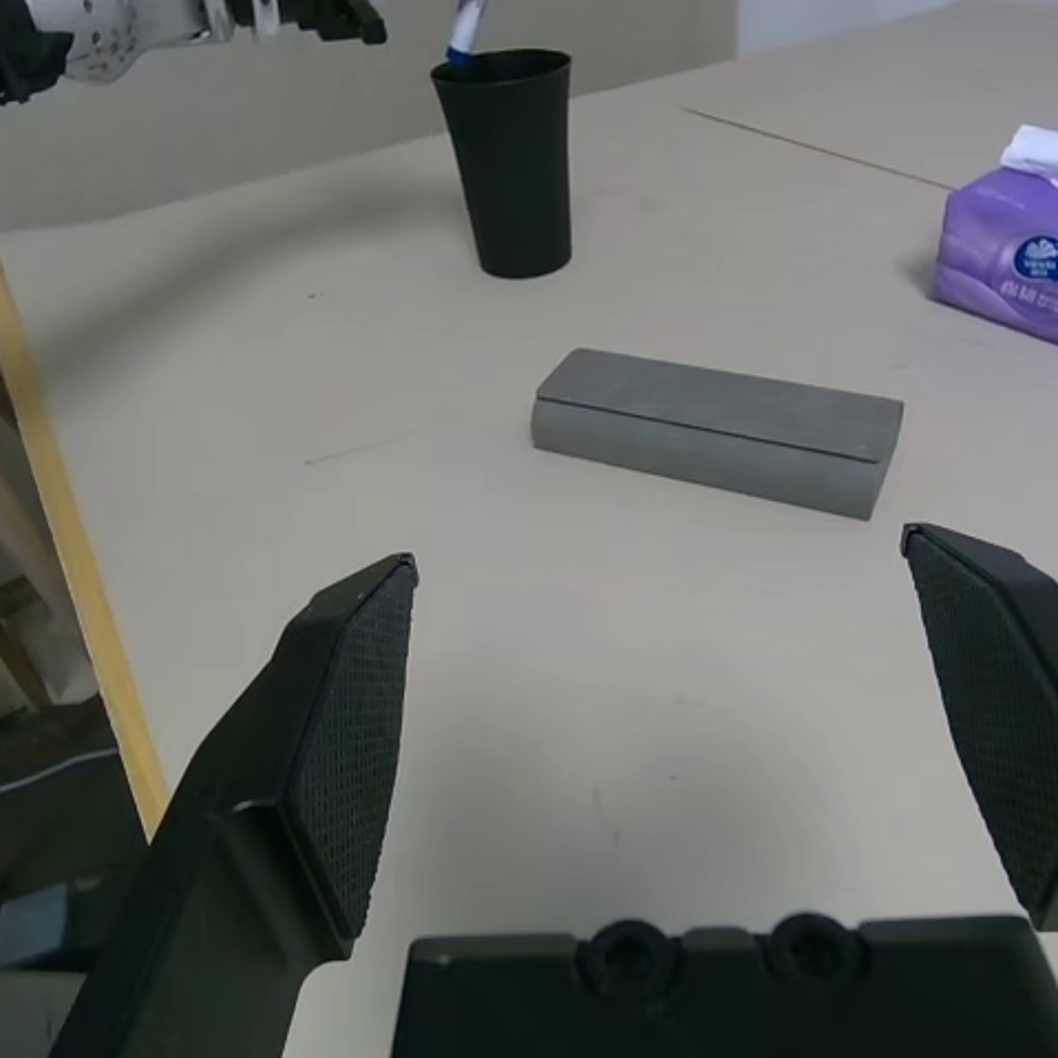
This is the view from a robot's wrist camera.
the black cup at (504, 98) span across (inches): 2.6
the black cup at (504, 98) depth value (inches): 18.9
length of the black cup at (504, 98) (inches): 5.3
